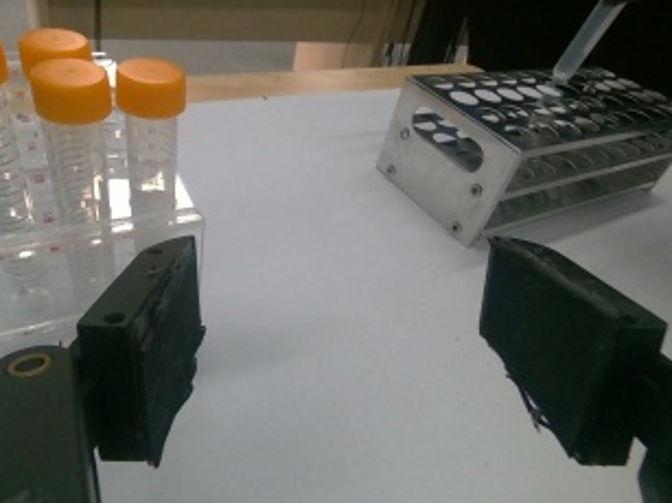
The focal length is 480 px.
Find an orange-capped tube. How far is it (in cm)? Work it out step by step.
Position in the image: (47, 42)
Endpoints: (20, 56), (83, 38)
Size in pixels = √((83 − 20)² + (56 − 38)²) = 66 px
Physical size ≈ 1.9 cm
Depth = focal length × physical size ÷ size in pixels = 480 × 1.9 ÷ 66 = 13.8 cm
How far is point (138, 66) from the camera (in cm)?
14.4
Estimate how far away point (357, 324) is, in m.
0.246
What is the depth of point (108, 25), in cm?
134.6
